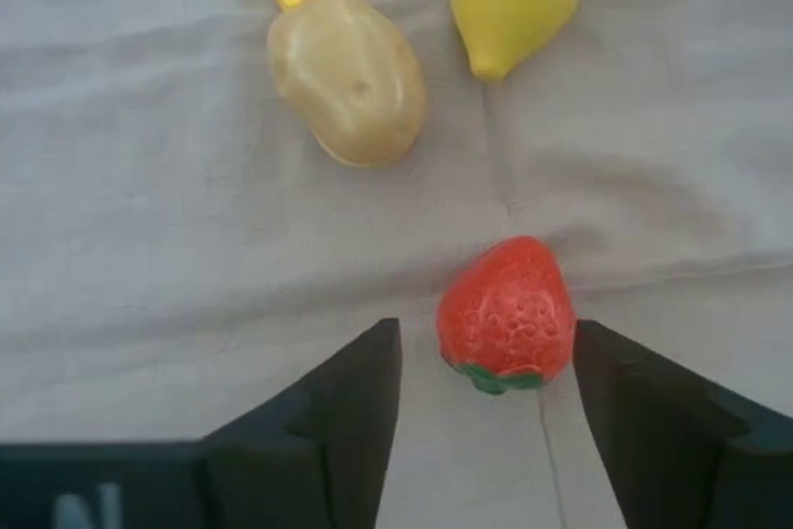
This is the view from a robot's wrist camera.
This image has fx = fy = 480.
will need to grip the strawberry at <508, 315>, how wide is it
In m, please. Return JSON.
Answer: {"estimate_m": 0.043}
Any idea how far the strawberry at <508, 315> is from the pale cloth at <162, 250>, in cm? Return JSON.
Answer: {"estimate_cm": 13.4}
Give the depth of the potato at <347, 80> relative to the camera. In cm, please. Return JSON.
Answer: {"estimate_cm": 14.4}
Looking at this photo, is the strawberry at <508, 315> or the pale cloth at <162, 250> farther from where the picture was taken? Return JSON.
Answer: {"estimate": "pale cloth"}
